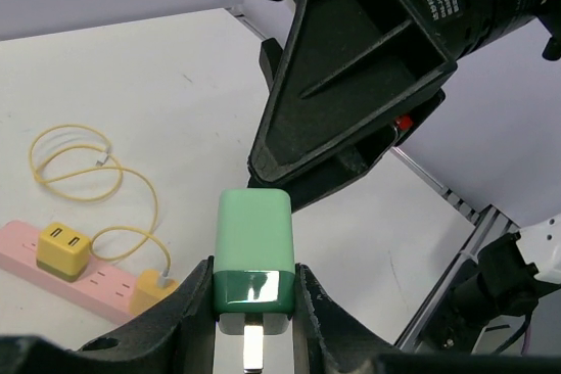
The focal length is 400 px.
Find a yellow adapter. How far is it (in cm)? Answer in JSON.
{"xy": [63, 250], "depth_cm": 36.0}
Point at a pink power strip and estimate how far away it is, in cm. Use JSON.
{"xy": [103, 292], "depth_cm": 39.5}
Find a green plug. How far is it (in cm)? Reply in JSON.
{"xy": [252, 244], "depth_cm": 13.0}
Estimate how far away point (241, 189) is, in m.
0.14
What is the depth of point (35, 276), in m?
0.39
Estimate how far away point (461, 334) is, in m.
0.55
